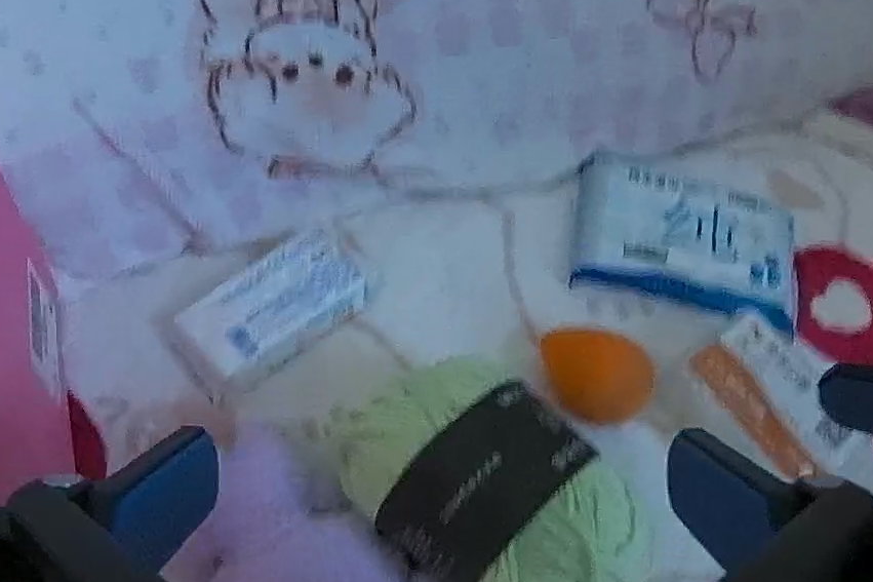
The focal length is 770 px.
Moving sideways, through which edge could the blue-white tissue pack at (684, 251) leave the frame after the shorter trip: left or right?
right
Is it wrong to say the green yarn ball at (561, 549) isn't to the left of the purple plush at (284, 549)?
no
